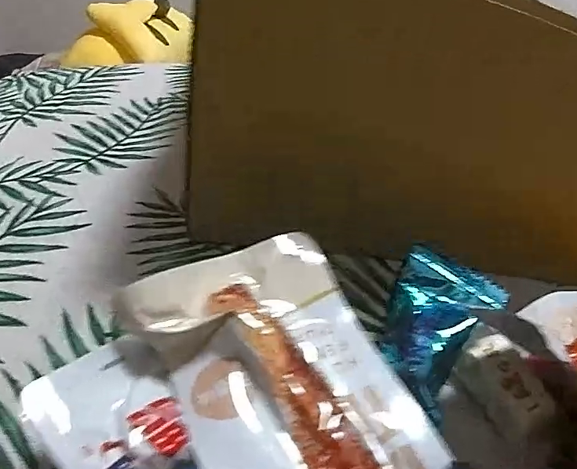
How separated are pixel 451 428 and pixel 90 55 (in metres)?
0.86

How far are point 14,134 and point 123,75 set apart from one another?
0.12m

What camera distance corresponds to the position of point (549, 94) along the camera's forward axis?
0.16m

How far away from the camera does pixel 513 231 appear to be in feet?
0.67

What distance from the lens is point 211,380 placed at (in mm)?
126

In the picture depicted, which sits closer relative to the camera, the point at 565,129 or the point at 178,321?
the point at 178,321

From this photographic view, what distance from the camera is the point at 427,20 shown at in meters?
0.14

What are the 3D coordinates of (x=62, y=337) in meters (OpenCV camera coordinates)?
(-0.084, 0.034, 0.161)

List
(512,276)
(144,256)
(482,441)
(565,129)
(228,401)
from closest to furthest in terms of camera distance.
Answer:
(228,401) → (482,441) → (565,129) → (144,256) → (512,276)

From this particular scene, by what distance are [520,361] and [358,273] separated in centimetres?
7.9

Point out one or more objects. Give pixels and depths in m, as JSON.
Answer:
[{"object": "upright cardboard box", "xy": [458, 133], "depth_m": 0.174}]

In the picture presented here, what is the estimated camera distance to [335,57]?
0.514 ft

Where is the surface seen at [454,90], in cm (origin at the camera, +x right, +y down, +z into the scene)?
(5.7, -5.4, 16.1)

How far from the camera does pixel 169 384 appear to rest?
0.415ft

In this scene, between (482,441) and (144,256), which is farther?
(144,256)

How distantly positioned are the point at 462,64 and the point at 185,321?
12.5cm

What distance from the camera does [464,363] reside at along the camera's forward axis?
0.17m

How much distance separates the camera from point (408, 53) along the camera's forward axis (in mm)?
154
